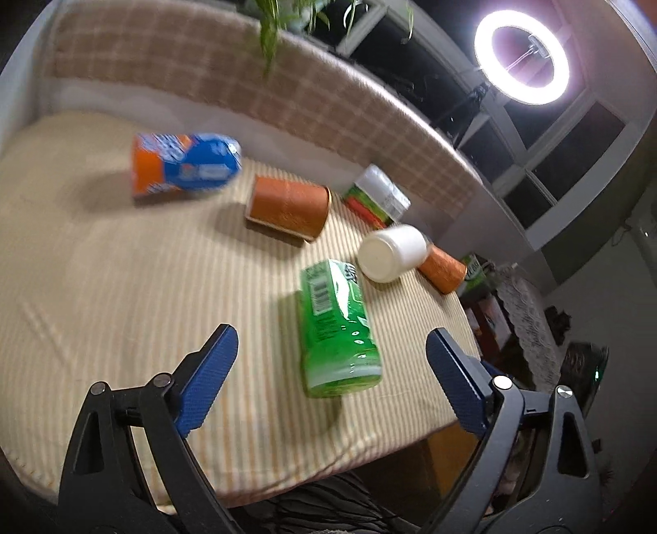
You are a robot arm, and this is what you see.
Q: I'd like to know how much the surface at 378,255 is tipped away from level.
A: 89°
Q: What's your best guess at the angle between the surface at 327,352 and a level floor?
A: 53°
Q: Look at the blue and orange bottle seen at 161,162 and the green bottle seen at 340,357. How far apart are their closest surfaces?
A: 13 centimetres
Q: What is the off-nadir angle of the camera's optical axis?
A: 50°
